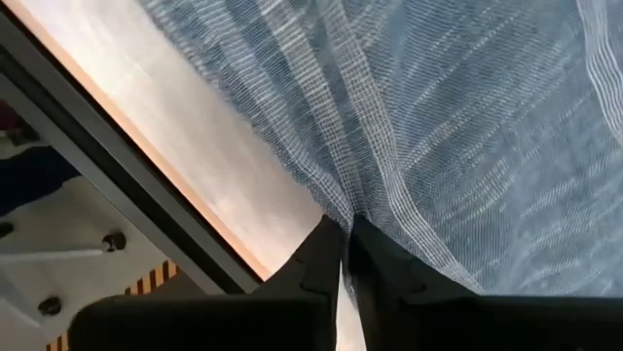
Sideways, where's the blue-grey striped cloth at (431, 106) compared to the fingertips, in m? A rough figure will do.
Right by 0.03 m.

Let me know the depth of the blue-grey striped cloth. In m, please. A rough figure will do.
Roughly 0.10 m.

